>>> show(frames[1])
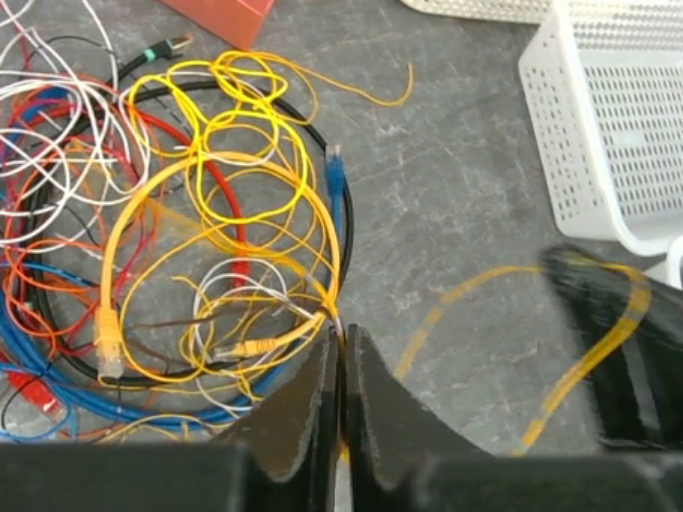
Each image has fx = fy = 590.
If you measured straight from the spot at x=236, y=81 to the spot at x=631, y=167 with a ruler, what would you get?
44.0cm

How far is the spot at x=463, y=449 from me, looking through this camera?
7.3cm

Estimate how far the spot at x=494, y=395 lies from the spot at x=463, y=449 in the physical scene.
47.6cm

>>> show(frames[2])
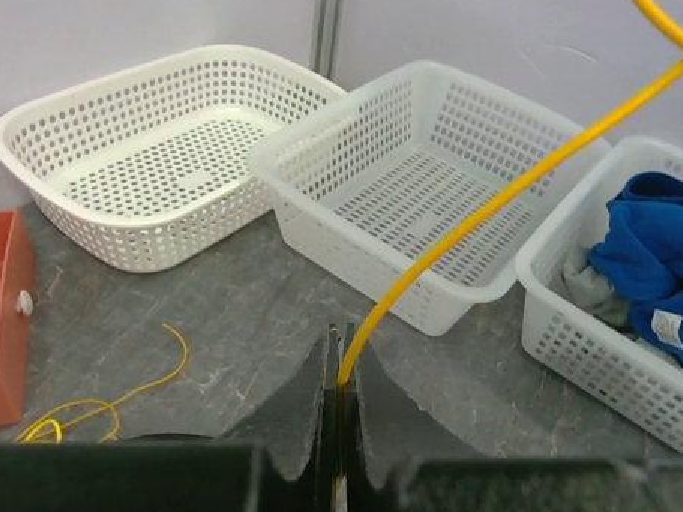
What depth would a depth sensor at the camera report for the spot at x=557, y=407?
50.5cm

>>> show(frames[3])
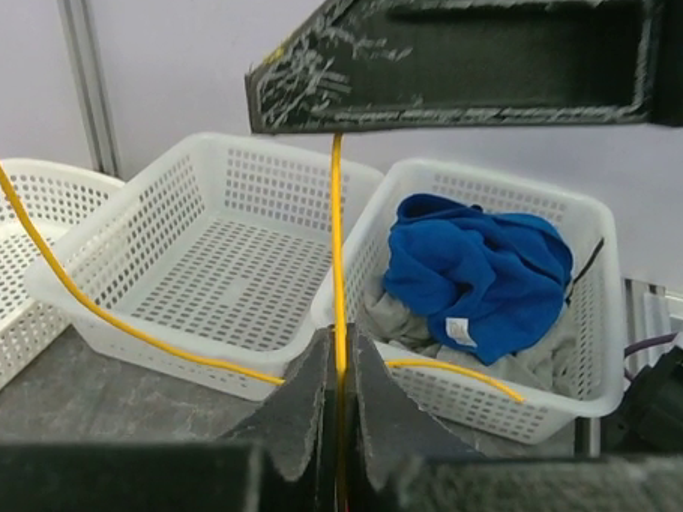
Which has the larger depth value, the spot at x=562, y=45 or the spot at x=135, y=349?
the spot at x=135, y=349

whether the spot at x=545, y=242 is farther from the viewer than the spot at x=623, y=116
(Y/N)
Y

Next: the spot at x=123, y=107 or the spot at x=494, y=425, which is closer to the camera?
the spot at x=494, y=425

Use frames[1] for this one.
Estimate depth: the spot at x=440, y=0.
54.8cm

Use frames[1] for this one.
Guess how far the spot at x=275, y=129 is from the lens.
47.3cm

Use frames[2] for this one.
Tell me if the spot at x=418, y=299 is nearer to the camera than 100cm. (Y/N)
Y

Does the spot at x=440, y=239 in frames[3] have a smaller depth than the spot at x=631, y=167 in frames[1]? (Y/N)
Y

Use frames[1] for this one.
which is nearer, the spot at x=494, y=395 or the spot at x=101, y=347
the spot at x=101, y=347

